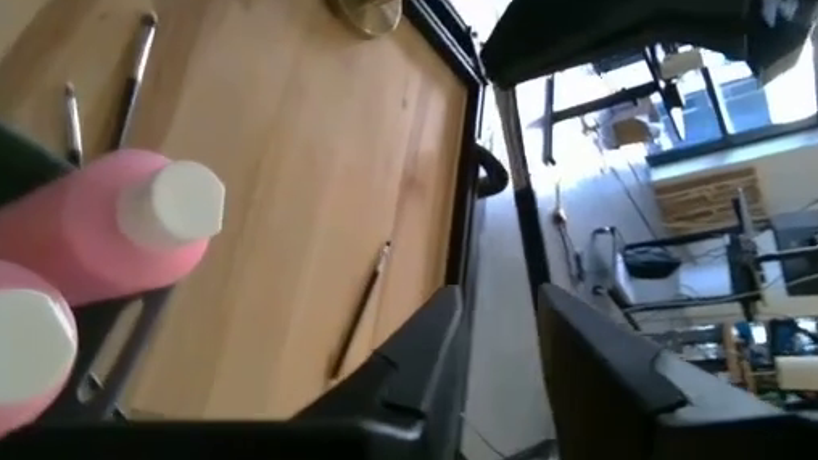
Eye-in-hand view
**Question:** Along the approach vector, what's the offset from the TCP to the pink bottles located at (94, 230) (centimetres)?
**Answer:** 5.5 centimeters

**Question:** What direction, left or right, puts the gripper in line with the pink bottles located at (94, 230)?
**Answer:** left

